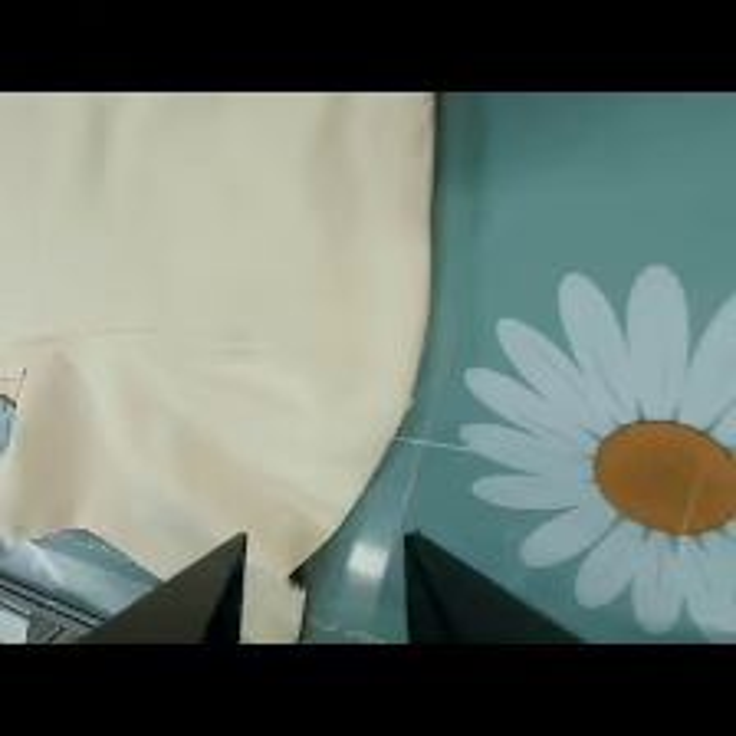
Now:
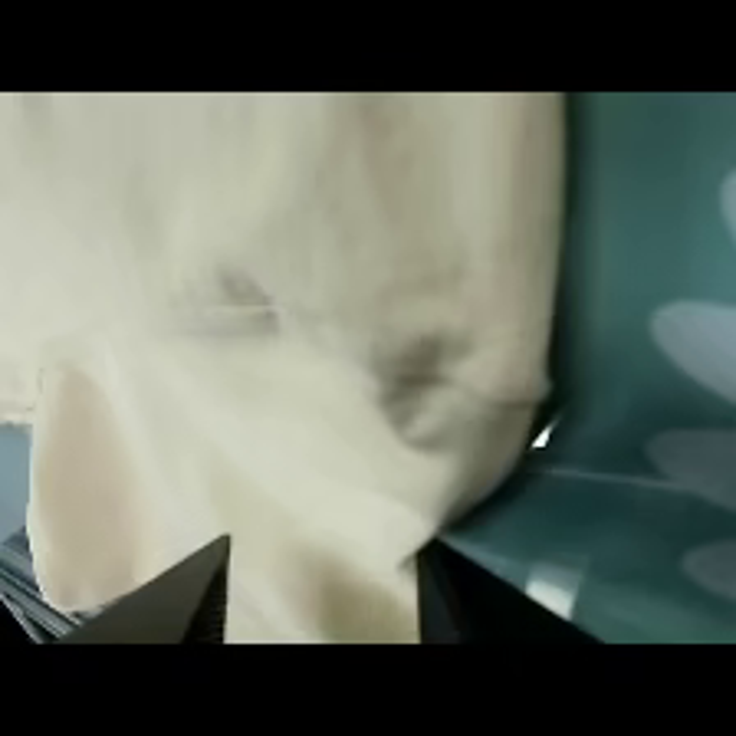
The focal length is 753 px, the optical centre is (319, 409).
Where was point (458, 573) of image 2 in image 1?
on the gripper
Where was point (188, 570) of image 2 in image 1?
on the gripper
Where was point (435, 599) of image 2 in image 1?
on the gripper
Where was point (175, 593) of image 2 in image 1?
on the gripper
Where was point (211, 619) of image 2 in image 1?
on the gripper
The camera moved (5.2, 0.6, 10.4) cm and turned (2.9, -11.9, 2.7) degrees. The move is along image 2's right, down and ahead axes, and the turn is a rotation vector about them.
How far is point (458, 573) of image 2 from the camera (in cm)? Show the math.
Match in image 1: it moves with the camera, so can't triangulate
Depth by eye ≈ 16.7 cm
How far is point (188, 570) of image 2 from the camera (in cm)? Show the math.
Match in image 1: it moves with the camera, so can't triangulate
Depth by eye ≈ 16.6 cm
